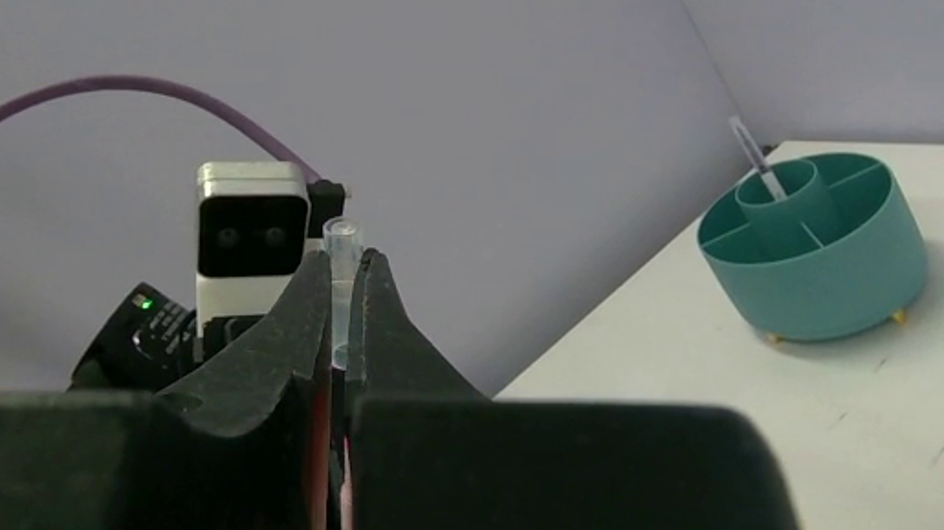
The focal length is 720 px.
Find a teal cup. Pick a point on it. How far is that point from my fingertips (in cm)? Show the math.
Where the fingertips would meet: at (346, 272), depth: about 14.9 cm
Teal cup: at (818, 277), depth: about 51.7 cm
Forward = object depth - fingertip depth = 51.7 - 14.9 = 36.8 cm
Right of the fingertips: about 32.7 cm
Down from the fingertips: about 5.2 cm
Distance = sqrt(forward^2 + right^2 + down^2) = sqrt(36.8^2 + 32.7^2 + 5.2^2) = 49.5 cm
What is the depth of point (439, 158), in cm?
78.4
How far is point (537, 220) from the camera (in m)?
0.82
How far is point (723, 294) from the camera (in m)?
0.69
